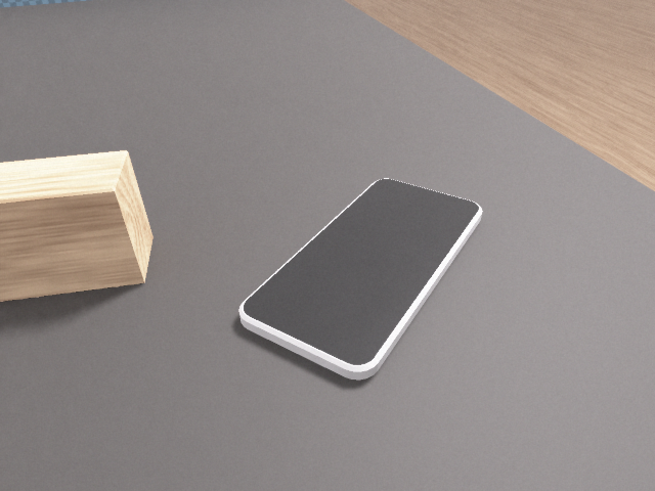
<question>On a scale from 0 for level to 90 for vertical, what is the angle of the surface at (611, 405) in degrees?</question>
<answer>0</answer>
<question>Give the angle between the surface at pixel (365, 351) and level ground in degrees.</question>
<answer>0</answer>
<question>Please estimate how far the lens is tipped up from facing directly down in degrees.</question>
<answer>53</answer>
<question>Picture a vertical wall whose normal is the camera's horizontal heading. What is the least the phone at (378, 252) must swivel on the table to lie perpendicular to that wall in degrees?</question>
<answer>34</answer>
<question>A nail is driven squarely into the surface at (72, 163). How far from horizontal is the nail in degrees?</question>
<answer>90</answer>
